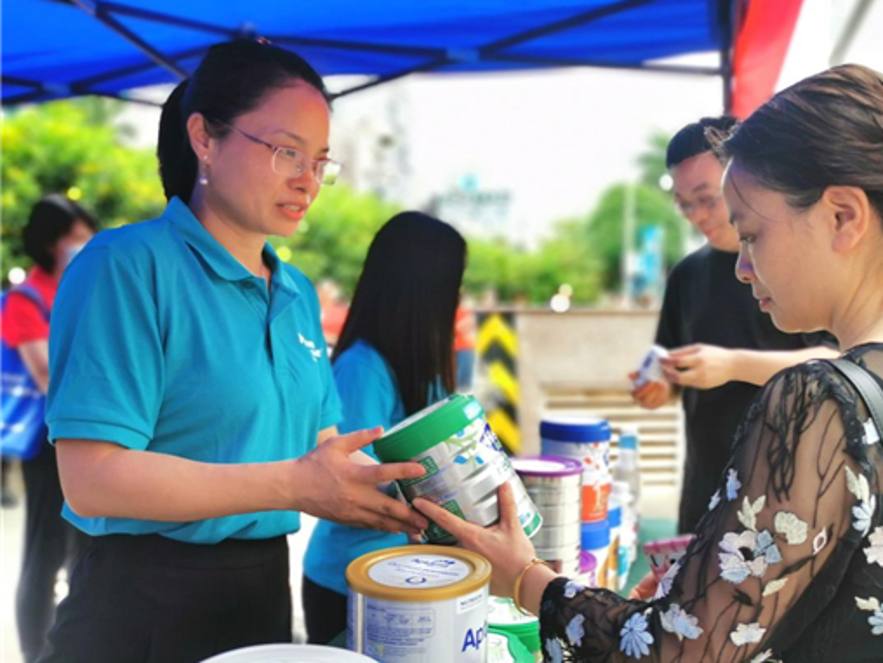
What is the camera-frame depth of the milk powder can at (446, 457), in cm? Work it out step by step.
Edges: (453, 395), (531, 538)
True size across the line of sight ≈ 22.2 cm
Size in the image = sqrt((531 - 453)^2 + (538 - 395)^2) = 163 px
Focal length ≈ 790 px
Distance from the camera = focal length * true size / size in the image = 790 * 22.2 / 163 = 107.6 cm
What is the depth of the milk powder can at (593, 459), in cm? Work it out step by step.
Edges: (583, 417), (583, 522)
True size across the line of sight ≈ 22.5 cm
Size in the image = 522 - 417 = 105 px
Distance from the camera = focal length * true size / size in the image = 790 * 22.5 / 105 = 169.3 cm
